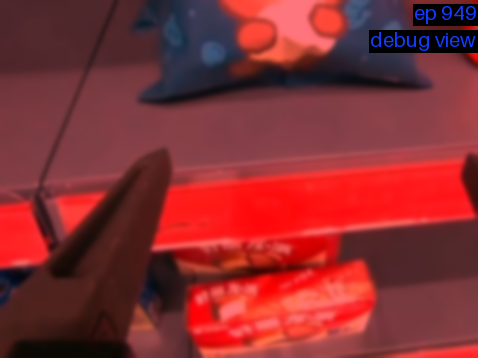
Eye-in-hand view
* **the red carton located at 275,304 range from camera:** 0.472 meters
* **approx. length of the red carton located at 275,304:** 0.232 meters
